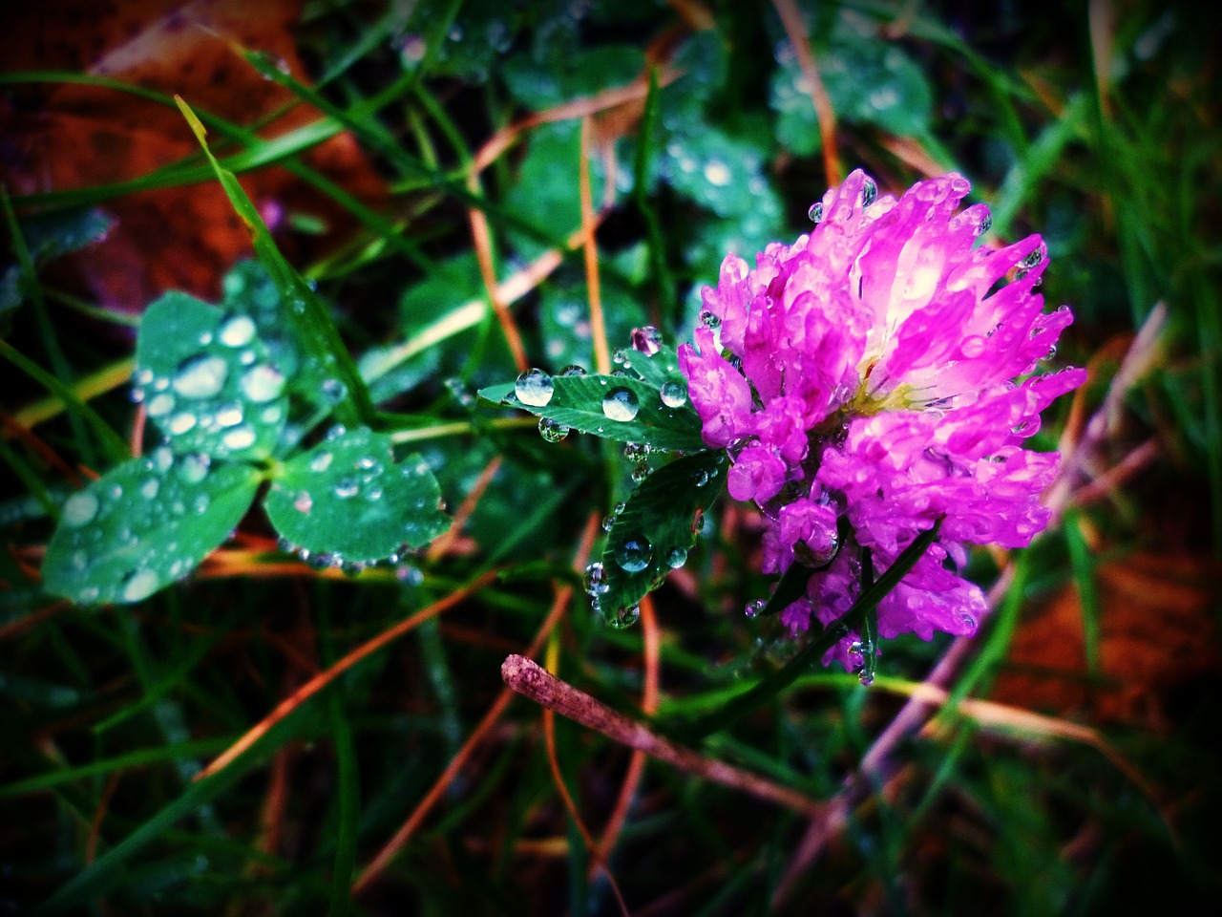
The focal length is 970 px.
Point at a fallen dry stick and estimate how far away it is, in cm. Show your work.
Position in the image: (641, 735)
Edge pixels: (501, 669), (821, 813)
Size in the image = √((821 − 501)² + (813 − 669)²) = 351 px
True size ≈ 2.1 cm
Distance = focal length × true size ÷ size in the image = 970 × 2.1 ÷ 351 = 5.8 cm
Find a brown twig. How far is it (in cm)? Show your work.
Position in the image: (476, 732)
Edge pixels: (359, 893), (594, 515)
Size in the image = √((594 − 359)² + (893 − 515)²) = 445 px
True size ≈ 3.3 cm
Distance = focal length × true size ÷ size in the image = 970 × 3.3 ÷ 445 = 7.2 cm
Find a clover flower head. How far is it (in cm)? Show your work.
Position in the image: (881, 397)
Edge pixels: (859, 170), (871, 650)
Size in the image = √((871 − 859)² + (650 − 170)²) = 480 px
True size ≈ 2.4 cm
Distance = focal length × true size ÷ size in the image = 970 × 2.4 ÷ 480 = 4.8 cm
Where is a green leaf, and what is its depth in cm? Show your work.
Position in the image: (297, 305)
Edge pixels: (178, 96), (363, 422)
Size in the image = √((363 − 178)² + (422 − 96)²) = 375 px
True size ≈ 2.4 cm
Distance = focal length × true size ÷ size in the image = 970 × 2.4 ÷ 375 = 6.2 cm
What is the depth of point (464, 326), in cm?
7.9
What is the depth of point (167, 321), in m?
0.07
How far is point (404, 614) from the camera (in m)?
0.07
